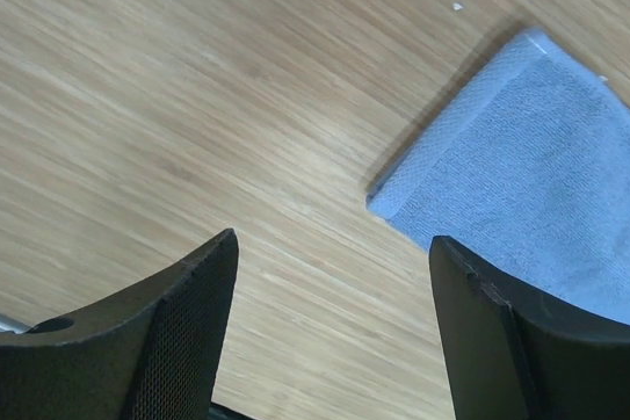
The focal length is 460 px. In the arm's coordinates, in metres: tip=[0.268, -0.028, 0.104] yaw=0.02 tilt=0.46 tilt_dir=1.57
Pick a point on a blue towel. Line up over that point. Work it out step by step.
Blue towel: pixel (537, 171)
Going straight down, the gripper lands at: (338, 146)
Error right in the picture ≈ 0.107 m
Error up in the picture ≈ -0.013 m
Picture right, in the arm's axes = (cos(yaw), sin(yaw)) = (cos(0.02), sin(0.02)) = (1.000, 0.020)
Picture up, in the arm's axes = (-sin(yaw), cos(yaw)) = (-0.020, 1.000)
Move = error right × picture right + error up × picture up = 0.107 × (1.000, 0.020) + (-0.013) × (-0.020, 1.000) = (0.107, -0.011) m
Goal = tip + move = (0.268, -0.028) + (0.107, -0.011) = (0.375, -0.039) m
Length of the move = √(0.107² + (-0.011)²) = 0.108 m
Lined up already (within 0.02 m)? 0.108 ≥ 0.02, so no
